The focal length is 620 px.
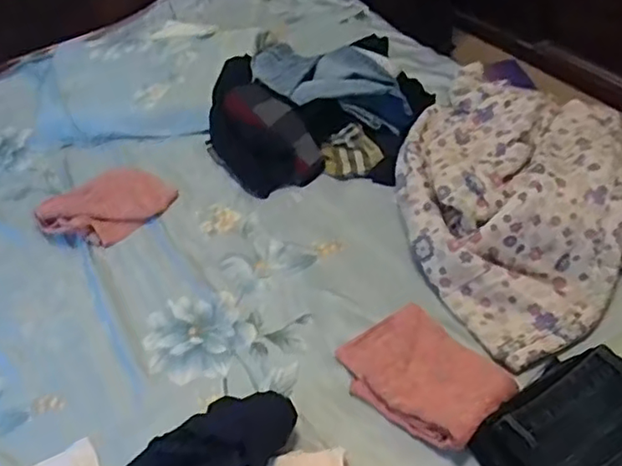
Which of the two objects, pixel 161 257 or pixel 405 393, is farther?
pixel 161 257

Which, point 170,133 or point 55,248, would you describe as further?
point 170,133

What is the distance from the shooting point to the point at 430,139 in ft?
4.449

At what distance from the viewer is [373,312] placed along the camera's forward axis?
1.101m

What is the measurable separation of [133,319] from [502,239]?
2.261ft

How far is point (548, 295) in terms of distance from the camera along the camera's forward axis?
3.396 ft

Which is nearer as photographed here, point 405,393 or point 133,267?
point 405,393

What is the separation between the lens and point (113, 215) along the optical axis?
4.337 feet

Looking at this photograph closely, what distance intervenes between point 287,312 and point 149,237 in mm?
390

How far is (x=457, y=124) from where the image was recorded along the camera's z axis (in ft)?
4.423

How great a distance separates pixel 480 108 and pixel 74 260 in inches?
35.53

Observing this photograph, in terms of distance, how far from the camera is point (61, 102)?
152.7 centimetres

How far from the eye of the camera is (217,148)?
1439 millimetres

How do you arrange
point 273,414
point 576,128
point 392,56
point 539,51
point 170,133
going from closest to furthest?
1. point 273,414
2. point 576,128
3. point 170,133
4. point 392,56
5. point 539,51

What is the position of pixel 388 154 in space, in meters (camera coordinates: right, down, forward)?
(0.171, -0.173, 1.369)

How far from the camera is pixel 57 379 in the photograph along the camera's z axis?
109.0 cm

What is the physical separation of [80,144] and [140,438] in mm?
778

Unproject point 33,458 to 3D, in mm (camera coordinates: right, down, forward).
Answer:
(-443, 360, 989)

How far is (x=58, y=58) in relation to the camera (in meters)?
1.647

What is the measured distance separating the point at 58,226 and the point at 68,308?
209 millimetres

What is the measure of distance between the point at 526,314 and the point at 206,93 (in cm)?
94.7

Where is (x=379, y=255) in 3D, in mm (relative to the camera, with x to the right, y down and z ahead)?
(138, 46, 1238)

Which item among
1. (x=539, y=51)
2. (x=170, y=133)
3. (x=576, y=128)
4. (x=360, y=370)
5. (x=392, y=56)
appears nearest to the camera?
(x=360, y=370)
